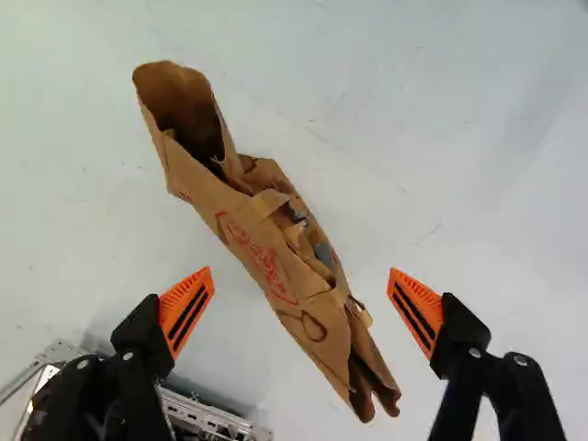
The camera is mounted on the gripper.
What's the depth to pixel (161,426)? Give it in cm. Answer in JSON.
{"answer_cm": 7.8}

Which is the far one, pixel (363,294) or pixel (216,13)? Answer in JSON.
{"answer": "pixel (363,294)"}

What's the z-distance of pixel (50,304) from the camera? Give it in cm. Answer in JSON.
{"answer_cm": 49.2}

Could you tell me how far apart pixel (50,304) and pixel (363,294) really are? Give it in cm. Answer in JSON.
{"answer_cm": 74.8}

